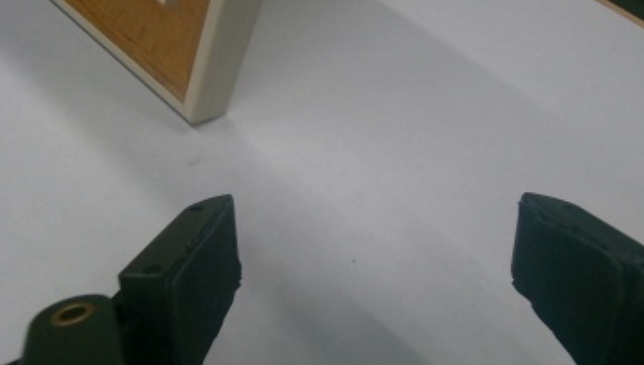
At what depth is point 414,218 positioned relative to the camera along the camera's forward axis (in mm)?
157

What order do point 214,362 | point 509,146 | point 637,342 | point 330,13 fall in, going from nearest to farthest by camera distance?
point 637,342 < point 214,362 < point 509,146 < point 330,13

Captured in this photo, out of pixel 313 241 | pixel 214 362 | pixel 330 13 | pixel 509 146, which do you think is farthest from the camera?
pixel 330 13

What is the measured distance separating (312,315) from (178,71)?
10.0 cm

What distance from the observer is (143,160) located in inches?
5.70

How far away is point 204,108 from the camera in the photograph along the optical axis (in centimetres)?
15.4

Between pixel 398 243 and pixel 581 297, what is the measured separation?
8.0cm

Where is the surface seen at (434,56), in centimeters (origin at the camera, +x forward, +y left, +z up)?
(23.1, -6.7, 7.5)

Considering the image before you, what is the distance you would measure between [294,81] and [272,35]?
36 millimetres

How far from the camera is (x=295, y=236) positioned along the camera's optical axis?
14.1cm

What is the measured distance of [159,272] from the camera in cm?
6.4

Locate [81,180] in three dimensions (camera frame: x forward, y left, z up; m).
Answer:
(0.135, 0.081, 0.001)

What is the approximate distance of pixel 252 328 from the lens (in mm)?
119

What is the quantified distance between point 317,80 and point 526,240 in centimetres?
13.3

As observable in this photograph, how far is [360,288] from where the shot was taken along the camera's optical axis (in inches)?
5.29

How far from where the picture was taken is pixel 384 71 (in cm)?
21.0

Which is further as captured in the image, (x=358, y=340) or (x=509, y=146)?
(x=509, y=146)

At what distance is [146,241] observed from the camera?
12.8 centimetres

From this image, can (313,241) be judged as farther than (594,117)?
No

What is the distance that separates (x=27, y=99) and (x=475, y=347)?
184 millimetres

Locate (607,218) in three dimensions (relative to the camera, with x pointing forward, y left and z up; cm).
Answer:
(18.3, -14.0, -1.8)

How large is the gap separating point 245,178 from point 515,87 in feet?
0.583

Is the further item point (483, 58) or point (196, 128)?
point (483, 58)
